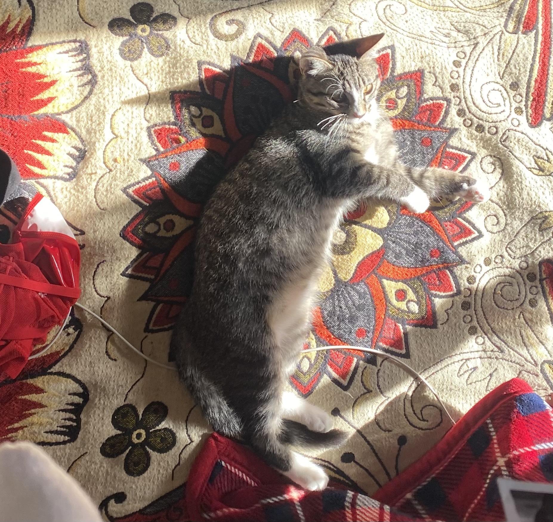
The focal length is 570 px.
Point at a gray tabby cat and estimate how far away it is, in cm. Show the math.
Pixel: (291, 253)
Edges: (228, 435), (364, 38)
Size in the image = √((364 - 228)² + (435 - 38)²) = 420 px
Physical size ≈ 45.0 cm
Depth = focal length · physical size / size in the image = 570 · 45.0 / 420 = 61.1 cm
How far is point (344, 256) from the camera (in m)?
0.67
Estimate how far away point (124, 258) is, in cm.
65.3
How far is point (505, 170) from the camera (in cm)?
67.0
